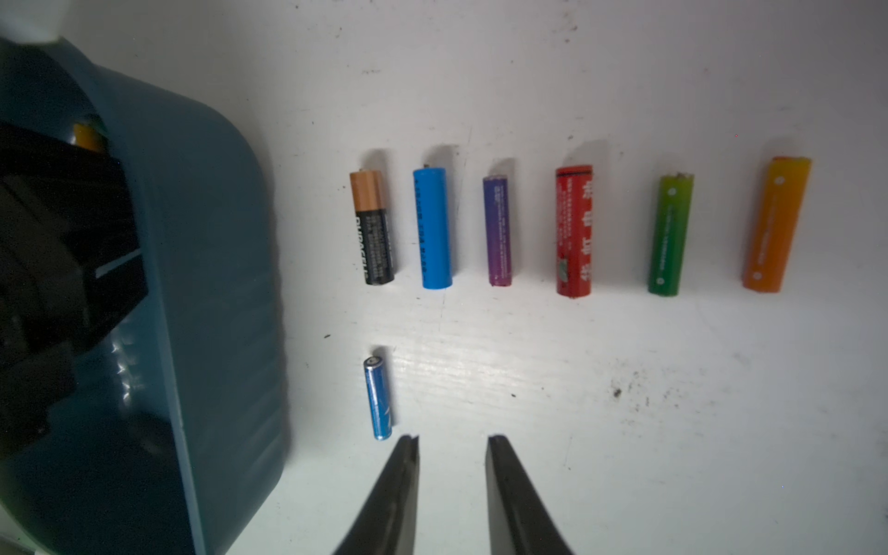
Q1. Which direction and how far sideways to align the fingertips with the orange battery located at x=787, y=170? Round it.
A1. right 11 cm

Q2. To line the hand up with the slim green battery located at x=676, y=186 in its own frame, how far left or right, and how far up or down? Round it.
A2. right 8 cm; up 7 cm

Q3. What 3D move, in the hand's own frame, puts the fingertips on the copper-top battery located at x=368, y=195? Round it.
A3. left 3 cm; up 6 cm; forward 7 cm

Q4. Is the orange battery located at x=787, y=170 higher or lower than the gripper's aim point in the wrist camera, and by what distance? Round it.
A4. up 7 cm

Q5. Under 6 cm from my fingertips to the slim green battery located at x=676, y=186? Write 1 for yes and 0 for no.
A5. 0

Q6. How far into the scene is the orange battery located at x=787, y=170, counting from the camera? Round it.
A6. approximately 10 cm

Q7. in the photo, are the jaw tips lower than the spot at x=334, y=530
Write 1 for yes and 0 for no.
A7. 0

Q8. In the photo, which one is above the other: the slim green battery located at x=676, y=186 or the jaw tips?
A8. the slim green battery located at x=676, y=186

